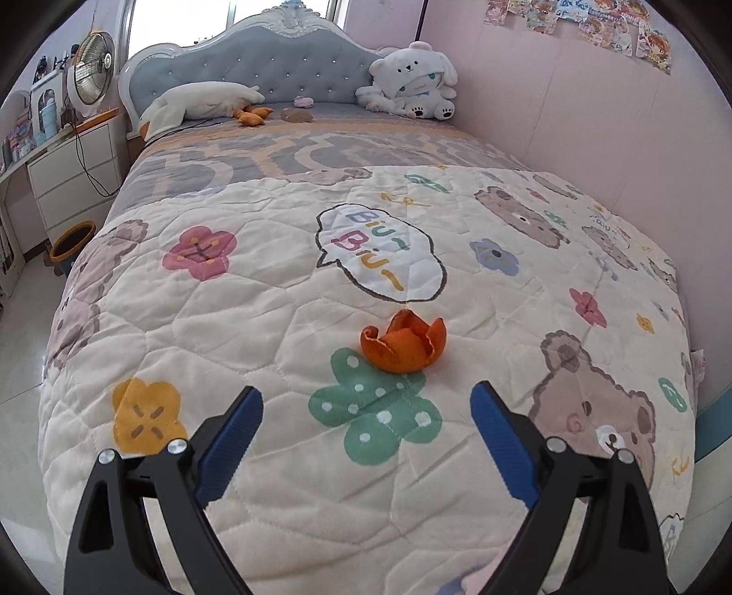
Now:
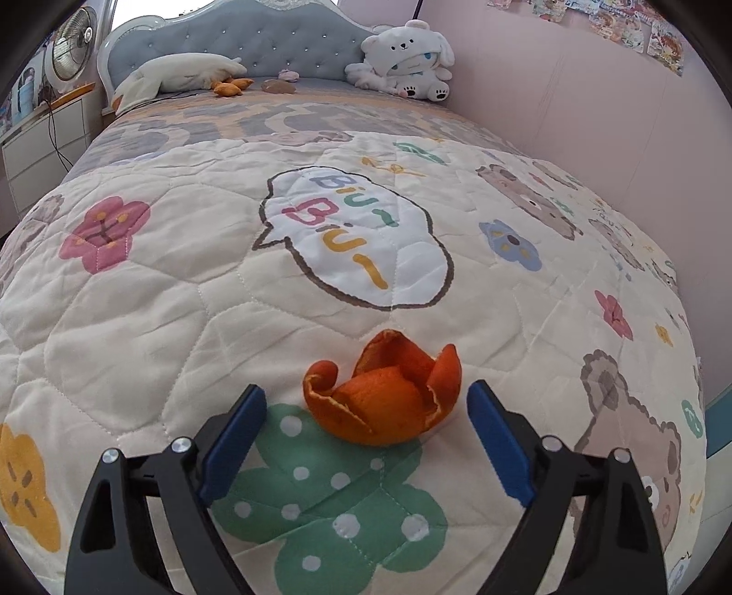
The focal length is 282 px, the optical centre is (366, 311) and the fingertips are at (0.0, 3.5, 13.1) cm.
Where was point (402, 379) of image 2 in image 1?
[412, 334]
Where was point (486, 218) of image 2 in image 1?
[476, 237]
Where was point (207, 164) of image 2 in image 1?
[266, 202]
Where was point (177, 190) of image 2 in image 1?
[252, 223]
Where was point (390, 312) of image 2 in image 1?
[405, 304]
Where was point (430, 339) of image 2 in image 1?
[430, 318]
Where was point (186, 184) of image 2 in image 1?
[257, 219]
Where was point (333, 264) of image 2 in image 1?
[369, 276]
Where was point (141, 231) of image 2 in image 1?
[233, 253]
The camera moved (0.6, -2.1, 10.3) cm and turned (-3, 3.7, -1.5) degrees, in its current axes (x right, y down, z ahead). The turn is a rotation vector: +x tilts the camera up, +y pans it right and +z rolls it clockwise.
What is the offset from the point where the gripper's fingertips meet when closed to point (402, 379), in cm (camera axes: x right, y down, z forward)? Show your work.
Same point in image 1: (412, 334)
Lens distortion: small
Corrected for the turn = (412, 334) rotated by (3, -3.7, 1.5) degrees = (393, 320)
Shift in y = 320 - 379 = -59 px
Pixels from centre = 320 - 311 = 9 px
Depth = (focal length * move down - pixels from centre * move ahead) / shift = (282 * (-2.1) - 9 * 10.3) / (-59) = (-592.2 - 92.7) / (-59) = -684.9 / (-59) = 11.6 cm
Right of the camera = (x - centre x) * depth / focal length = (402 - 366) * 11.6 / 282 = 1.5 cm
Down from the camera = (y - centre y) * depth / focal length = (379 - 311) * 11.6 / 282 = 2.8 cm
Offset = (right, down, depth) - fingertips = (1.5, 2.8, 11.6) - (0.0, 3.5, 13.1) = (1.5, -0.7, -1.5) cm
Between the fingers? yes
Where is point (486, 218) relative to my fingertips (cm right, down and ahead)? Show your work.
Same point in image 1: (476, 237)
Lens distortion: large, but it mostly cancels out here
Corrected for the turn = (476, 237) rotated by (3, -3.7, 1.5) degrees = (459, 226)
Shift in x = 459 - 486 = -27 px
Pixels from centre = 459 - 366 = 93 px
Depth = (focal length * move right - pixels from centre * move ahead) / shift = (282 * 0.6 - 93 * 10.3) / (-27) = (169.2 - 957.9) / (-27) = -788.7 / (-27) = 29.2 cm
Right of the camera ≈ 13.8 cm
Down from the camera ≈ -10.8 cm
Offset = (right, down, depth) - fingertips = (13.8, -10.8, 29.2) - (0.0, 3.5, 13.1) = (13.8, -14.3, 16.1) cm
Between the fingers? no
